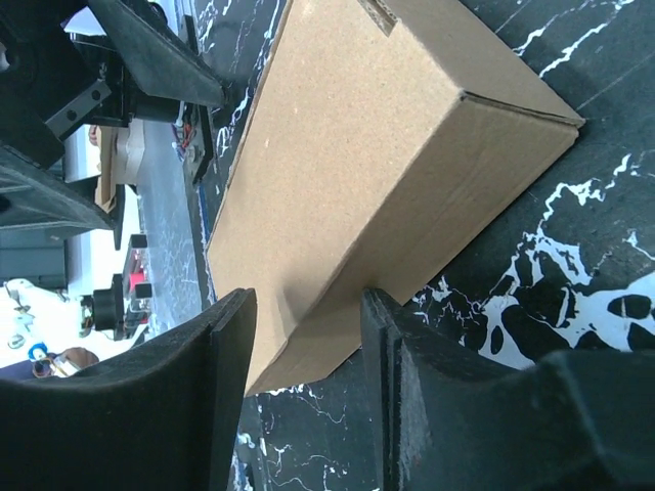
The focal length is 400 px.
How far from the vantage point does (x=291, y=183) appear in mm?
150

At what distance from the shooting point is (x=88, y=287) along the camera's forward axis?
210.3 centimetres

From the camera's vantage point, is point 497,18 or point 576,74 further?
point 497,18

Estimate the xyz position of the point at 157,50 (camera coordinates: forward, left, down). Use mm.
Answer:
(214, 92, -106)

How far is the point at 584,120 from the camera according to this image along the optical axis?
4.39 inches

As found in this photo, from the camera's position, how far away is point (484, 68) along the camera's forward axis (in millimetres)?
101

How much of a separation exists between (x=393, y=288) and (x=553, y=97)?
3.18 inches

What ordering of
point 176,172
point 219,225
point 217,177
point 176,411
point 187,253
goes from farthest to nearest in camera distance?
point 176,172
point 187,253
point 217,177
point 219,225
point 176,411

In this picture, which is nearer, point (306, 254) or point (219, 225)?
point (306, 254)

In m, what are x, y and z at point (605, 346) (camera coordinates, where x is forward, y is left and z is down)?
(0.109, -0.076, 0.027)

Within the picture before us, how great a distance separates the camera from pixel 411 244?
0.13 m

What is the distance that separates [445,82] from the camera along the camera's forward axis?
0.286 ft

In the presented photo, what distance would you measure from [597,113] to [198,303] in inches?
17.53

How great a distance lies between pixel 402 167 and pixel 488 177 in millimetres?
30

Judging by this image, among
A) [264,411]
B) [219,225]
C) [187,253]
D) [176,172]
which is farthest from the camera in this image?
[176,172]

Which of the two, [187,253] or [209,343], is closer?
[209,343]

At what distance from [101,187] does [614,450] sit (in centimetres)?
96.4

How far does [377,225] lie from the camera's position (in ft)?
0.37

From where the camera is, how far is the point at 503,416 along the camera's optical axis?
0.04 metres

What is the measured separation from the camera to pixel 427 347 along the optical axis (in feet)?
0.28

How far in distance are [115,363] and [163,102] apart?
0.43 metres

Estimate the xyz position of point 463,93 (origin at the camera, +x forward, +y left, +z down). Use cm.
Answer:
(8.5, -2.8, -3.3)

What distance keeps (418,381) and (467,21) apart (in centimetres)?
11.3
